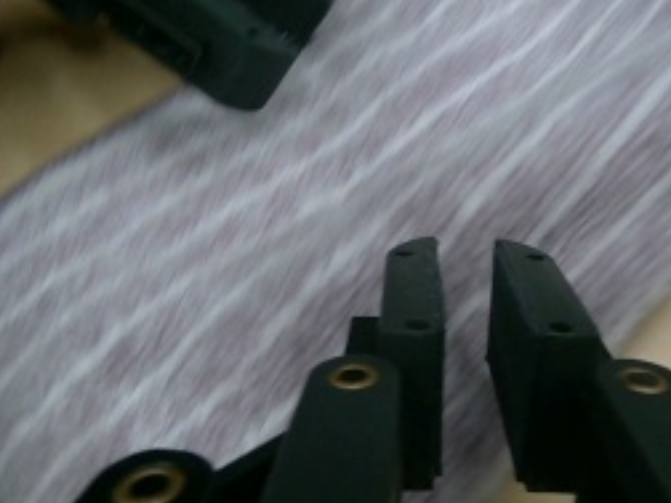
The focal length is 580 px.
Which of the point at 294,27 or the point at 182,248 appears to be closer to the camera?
the point at 182,248

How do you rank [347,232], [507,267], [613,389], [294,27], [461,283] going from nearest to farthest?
[613,389] → [507,267] → [461,283] → [347,232] → [294,27]

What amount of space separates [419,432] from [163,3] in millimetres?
120

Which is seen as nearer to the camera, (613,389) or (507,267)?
(613,389)

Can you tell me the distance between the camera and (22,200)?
0.167 meters

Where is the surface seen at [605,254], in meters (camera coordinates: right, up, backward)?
(0.062, -0.001, -0.126)

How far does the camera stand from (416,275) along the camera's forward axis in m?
0.087

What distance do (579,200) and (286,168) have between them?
0.076 meters

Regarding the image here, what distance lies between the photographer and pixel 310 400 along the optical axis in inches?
2.52

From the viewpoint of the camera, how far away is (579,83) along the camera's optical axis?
0.148 metres

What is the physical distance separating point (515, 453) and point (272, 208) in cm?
9.5

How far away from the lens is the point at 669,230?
12.5cm

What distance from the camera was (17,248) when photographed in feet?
0.526

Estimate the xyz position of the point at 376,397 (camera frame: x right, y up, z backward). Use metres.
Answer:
(0.005, -0.016, -0.064)

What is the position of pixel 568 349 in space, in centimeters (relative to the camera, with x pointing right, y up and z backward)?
(2.9, -1.2, -6.9)

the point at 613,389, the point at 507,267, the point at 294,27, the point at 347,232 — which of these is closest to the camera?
the point at 613,389

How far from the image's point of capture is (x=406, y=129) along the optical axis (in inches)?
6.19

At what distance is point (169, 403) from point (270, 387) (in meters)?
0.024

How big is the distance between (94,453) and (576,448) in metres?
0.101

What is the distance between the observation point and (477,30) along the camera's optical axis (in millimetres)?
171

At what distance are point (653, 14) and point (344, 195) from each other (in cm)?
9.9

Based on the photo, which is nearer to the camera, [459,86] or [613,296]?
[613,296]

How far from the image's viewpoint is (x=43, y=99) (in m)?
0.200
